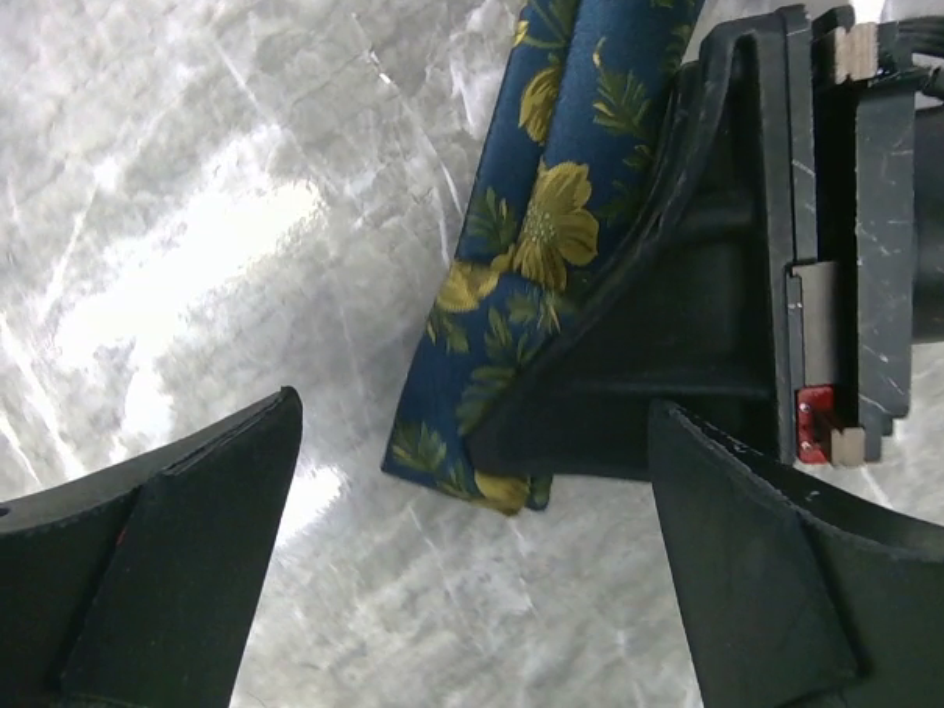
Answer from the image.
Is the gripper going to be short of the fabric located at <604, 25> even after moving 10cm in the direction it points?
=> No.
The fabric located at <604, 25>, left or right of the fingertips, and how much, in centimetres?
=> 3 to the right
